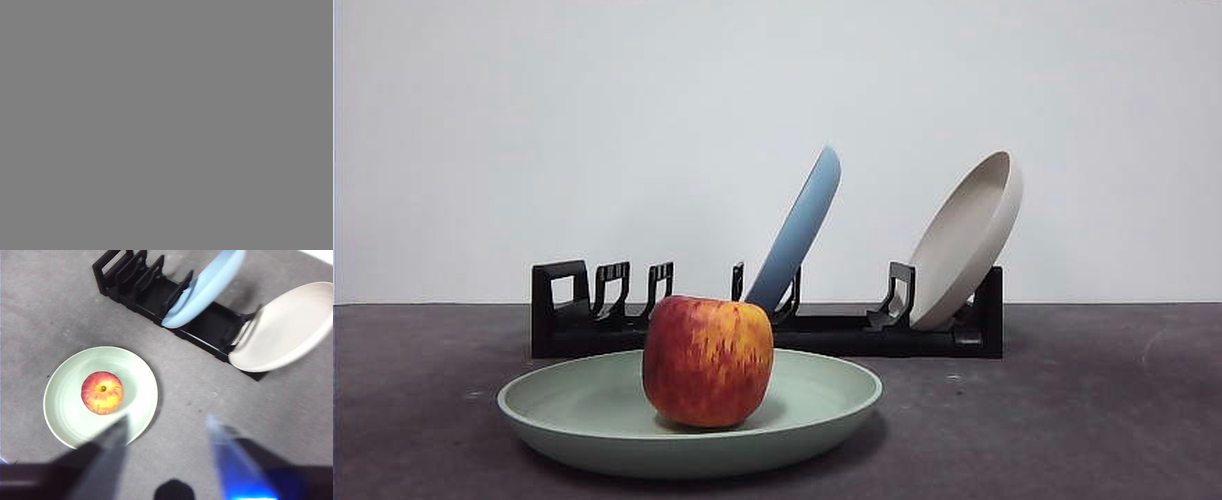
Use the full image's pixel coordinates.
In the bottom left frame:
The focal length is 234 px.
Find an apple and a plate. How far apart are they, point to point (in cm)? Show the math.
Apple: at (102, 392), depth ~ 38.3 cm
Plate: at (68, 412), depth ~ 42.3 cm
Gap in the image plane ~ 8.2 cm
Depth gap = 42.3 - 38.3 = 4.0 cm
Distance = sqrt(gap in the image plane**2 + depth gap**2) = sqrt(8.2**2 + 4.0**2) = 9.1 cm
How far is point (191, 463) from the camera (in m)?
0.411
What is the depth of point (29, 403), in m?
0.432
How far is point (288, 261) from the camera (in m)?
0.613
